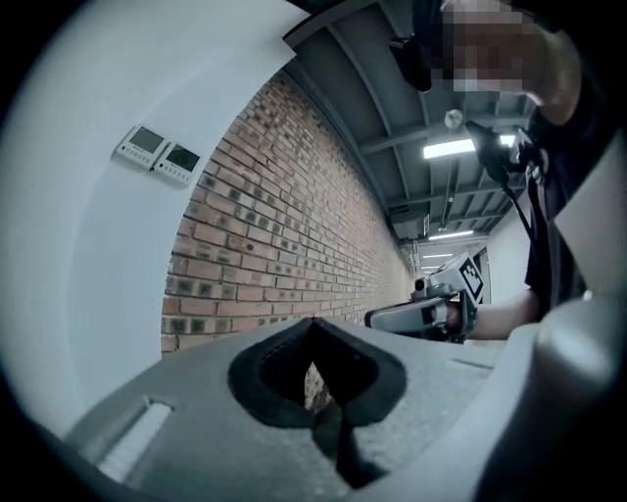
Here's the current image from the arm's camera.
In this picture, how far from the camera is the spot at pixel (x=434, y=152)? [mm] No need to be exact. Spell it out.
one thousand two hundred three millimetres
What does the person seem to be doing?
They seem to be holding up a handheld device in a hallway, but the exact task isn't clear.
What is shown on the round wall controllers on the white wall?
The controllers on the white wall are rectangular, not round, and what their screens show can't be read.
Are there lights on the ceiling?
Yes, there are bright lights on the ceiling.
